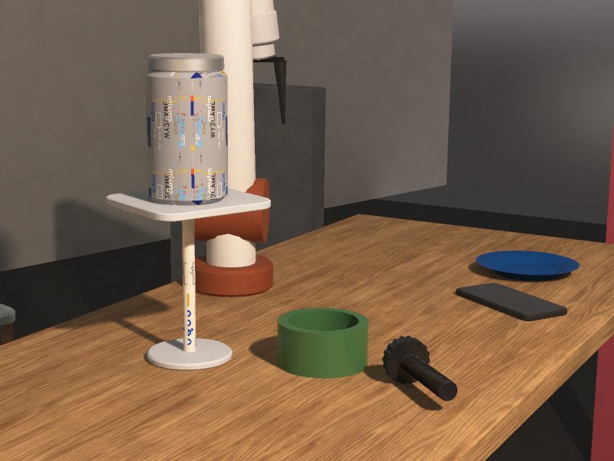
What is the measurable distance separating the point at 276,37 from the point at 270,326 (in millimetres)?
628

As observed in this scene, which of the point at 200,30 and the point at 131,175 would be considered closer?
the point at 200,30

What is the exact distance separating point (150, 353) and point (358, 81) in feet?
17.021

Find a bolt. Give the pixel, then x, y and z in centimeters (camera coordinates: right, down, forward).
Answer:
(415,367), at (10.7, 13.5, 113.0)

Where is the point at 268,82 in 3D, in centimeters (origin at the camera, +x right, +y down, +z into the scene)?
(-19.7, -74.9, 580.4)

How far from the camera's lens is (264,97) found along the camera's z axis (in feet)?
9.094

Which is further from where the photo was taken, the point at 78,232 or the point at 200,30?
the point at 78,232

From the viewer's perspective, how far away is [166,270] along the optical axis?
488.0 centimetres

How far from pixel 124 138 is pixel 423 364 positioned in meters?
4.207

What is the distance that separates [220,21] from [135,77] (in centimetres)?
388.3

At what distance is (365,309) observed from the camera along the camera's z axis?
4.719 feet

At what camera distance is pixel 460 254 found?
1.738 metres

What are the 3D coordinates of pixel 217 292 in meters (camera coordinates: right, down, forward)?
(-0.116, 0.080, 1.483)

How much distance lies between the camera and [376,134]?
649.5 centimetres

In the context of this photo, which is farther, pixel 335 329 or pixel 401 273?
pixel 401 273

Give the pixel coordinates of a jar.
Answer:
[186, 128]

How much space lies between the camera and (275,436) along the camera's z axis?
3.382ft

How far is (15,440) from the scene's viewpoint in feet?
3.324

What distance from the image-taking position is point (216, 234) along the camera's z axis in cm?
149.1
